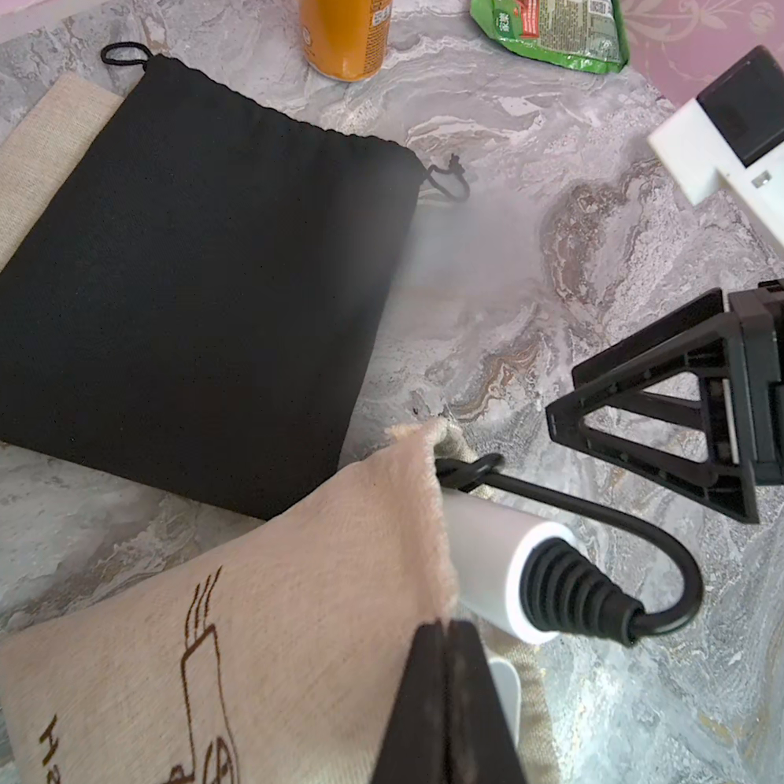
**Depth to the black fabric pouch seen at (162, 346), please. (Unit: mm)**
around 293 millimeters

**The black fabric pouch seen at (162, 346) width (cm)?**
around 20.1 centimeters

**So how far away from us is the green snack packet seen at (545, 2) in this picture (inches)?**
around 18.8 inches

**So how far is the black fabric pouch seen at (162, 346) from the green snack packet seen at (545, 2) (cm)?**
around 42.3 centimeters

